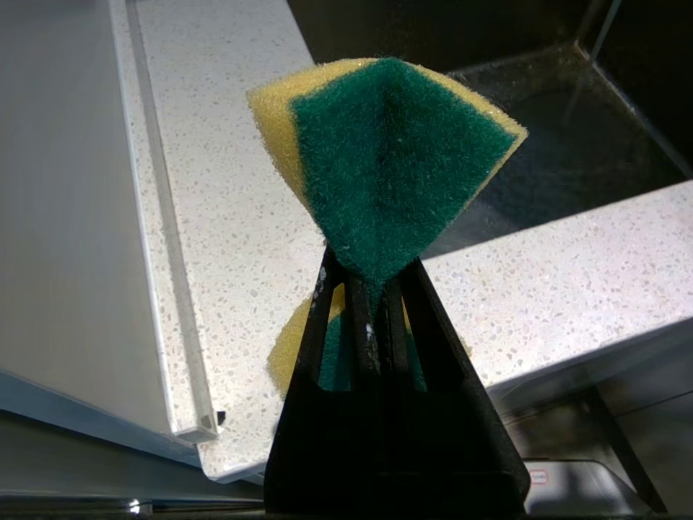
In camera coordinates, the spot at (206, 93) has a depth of 446 mm.
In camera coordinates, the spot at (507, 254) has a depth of 356 mm.
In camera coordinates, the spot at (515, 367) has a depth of 317 mm.
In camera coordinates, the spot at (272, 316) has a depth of 333 mm.
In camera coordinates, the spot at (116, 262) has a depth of 265 mm.
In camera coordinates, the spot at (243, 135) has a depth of 418 mm.
